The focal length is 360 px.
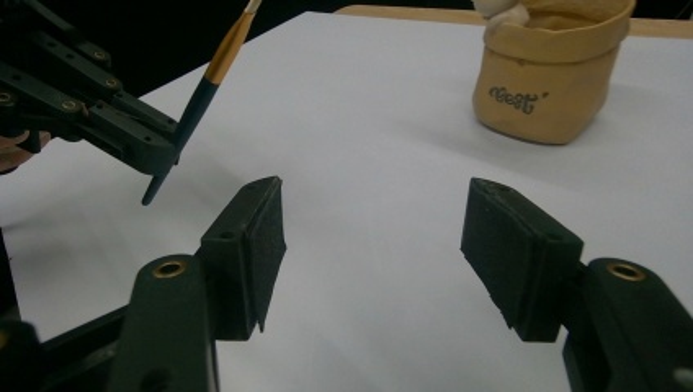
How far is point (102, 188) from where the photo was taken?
32.1cm

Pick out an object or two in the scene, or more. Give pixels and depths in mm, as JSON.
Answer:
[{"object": "pencil", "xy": [203, 90], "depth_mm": 151}]

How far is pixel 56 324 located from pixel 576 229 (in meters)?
0.306

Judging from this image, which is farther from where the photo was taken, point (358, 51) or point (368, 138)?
point (358, 51)

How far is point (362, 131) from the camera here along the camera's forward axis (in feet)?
0.985

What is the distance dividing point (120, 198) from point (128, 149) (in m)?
0.161

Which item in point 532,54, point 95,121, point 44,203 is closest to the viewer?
point 95,121

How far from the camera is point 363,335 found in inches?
6.72

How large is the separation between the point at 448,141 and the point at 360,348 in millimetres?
165

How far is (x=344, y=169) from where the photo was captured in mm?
268

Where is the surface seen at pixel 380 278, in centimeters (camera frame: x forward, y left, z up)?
(19.2, -1.8, -4.5)

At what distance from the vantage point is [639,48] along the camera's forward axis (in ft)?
0.995

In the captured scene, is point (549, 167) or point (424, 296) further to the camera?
point (549, 167)

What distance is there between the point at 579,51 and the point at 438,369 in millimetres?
181

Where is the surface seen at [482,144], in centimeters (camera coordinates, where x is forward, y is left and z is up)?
(25.4, -9.8, 3.7)

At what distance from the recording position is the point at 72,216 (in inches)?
11.78

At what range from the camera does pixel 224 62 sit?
0.143m

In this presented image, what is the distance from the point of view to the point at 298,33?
20.97 inches
